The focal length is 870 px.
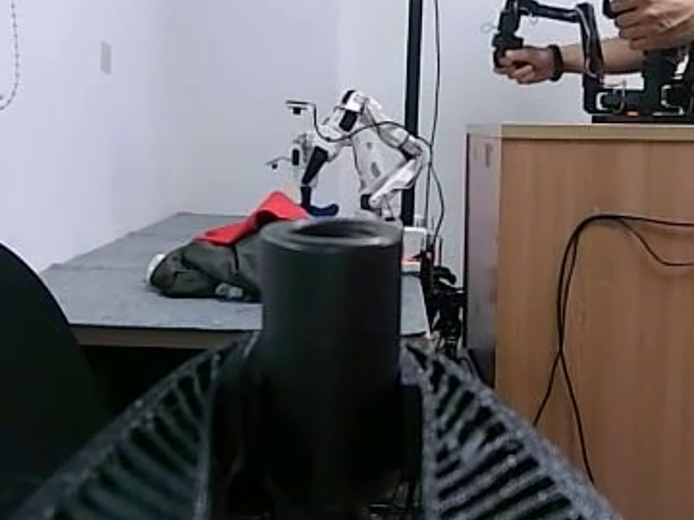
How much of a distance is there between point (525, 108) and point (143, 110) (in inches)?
35.39

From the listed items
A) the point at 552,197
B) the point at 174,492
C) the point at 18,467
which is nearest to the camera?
the point at 174,492

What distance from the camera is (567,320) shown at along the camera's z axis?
4.328ft

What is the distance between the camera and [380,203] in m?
1.405

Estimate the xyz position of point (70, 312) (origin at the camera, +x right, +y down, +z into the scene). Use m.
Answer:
(-0.325, 0.062, 1.042)

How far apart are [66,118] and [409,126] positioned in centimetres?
57.3

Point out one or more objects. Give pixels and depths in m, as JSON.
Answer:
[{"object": "black sleeve", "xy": [330, 318], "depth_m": 0.122}]

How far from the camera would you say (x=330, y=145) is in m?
1.371

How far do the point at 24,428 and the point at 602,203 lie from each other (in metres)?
0.851

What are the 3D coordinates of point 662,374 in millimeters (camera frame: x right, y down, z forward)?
(472, 172, 1293)

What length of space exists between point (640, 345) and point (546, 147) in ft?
1.083

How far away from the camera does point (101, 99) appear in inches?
60.40

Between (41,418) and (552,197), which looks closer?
(41,418)

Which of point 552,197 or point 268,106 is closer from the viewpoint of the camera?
point 552,197

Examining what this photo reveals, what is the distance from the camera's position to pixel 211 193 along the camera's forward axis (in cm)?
205.7

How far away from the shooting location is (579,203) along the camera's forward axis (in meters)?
1.296

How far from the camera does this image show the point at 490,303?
1.406 meters

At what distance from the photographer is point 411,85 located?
155.2 cm
